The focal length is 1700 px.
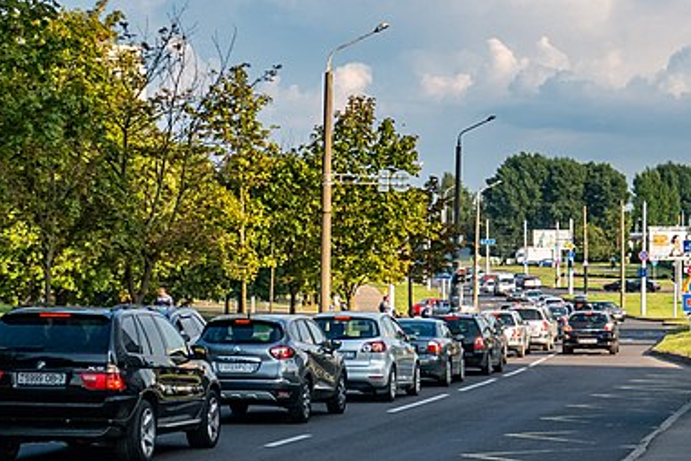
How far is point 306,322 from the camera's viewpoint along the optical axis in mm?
28005

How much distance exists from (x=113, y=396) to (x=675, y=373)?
2759cm

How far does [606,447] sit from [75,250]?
22404 mm

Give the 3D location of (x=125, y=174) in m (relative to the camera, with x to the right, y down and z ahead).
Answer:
(-5.09, -1.29, 39.84)

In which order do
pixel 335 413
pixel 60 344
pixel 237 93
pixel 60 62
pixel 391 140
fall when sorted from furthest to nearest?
pixel 391 140 > pixel 237 93 > pixel 60 62 > pixel 335 413 > pixel 60 344

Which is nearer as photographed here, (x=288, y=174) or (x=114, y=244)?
(x=114, y=244)

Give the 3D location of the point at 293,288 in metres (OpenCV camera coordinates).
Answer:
(-2.18, 2.46, 72.06)

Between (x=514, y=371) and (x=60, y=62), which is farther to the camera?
(x=514, y=371)

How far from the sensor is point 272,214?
68.9 m

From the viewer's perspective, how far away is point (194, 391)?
2089 cm

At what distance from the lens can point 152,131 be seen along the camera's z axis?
41.5 metres

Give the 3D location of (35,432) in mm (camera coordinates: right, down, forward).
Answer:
(-3377, 2211, 18615)

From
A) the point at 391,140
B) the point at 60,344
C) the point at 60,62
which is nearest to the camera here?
the point at 60,344

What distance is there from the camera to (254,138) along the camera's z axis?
143 ft

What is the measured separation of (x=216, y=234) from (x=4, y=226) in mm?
7563

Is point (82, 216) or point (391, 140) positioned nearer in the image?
point (82, 216)

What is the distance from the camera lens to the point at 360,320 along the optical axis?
33299mm

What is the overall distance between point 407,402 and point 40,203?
9.48 meters

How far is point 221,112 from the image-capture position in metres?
41.5

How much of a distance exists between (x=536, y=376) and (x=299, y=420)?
56.1 feet

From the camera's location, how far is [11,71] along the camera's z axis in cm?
3241

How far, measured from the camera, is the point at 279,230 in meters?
69.1

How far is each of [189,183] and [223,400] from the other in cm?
1760
